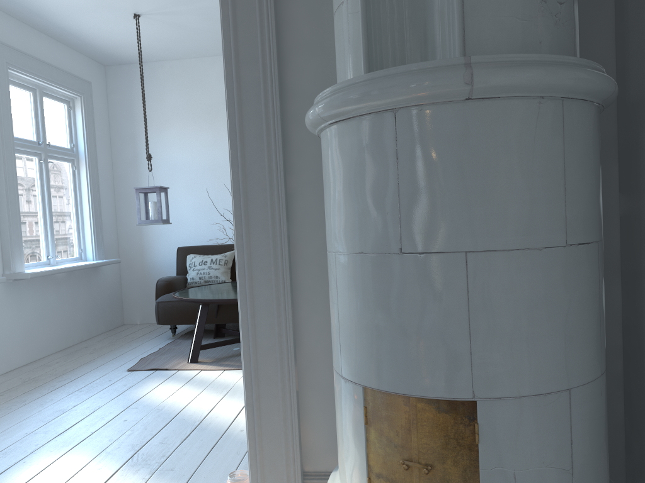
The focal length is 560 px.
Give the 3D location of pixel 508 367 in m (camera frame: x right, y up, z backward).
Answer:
(0.39, -0.24, -1.18)

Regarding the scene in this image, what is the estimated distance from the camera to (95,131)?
5607 mm

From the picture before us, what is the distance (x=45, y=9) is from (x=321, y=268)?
3916 millimetres

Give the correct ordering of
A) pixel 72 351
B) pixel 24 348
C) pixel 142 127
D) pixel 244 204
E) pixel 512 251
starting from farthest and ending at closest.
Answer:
pixel 142 127, pixel 72 351, pixel 24 348, pixel 244 204, pixel 512 251

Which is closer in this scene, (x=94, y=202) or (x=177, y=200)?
(x=94, y=202)

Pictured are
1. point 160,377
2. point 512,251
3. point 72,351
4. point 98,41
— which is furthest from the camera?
point 98,41

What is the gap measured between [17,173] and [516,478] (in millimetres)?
4653

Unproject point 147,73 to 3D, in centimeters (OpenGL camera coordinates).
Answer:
(-186, 190, -596)

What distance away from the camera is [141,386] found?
3.68m

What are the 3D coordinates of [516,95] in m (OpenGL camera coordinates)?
(0.39, 0.32, -1.14)

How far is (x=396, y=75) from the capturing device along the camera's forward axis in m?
1.18

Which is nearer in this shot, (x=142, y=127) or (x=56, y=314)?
(x=56, y=314)

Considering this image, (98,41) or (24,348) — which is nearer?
(24,348)

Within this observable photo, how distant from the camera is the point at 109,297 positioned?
19.3 ft

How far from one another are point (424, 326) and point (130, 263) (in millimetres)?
5430

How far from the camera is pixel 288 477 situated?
1.85m

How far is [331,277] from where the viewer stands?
1.45 meters

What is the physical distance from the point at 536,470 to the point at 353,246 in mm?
628

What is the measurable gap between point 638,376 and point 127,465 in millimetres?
2041

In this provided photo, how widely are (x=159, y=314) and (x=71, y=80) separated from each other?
2.35 metres

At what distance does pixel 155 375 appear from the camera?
395 cm

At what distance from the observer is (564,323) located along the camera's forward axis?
3.94ft

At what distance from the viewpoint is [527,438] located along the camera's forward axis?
1187 mm
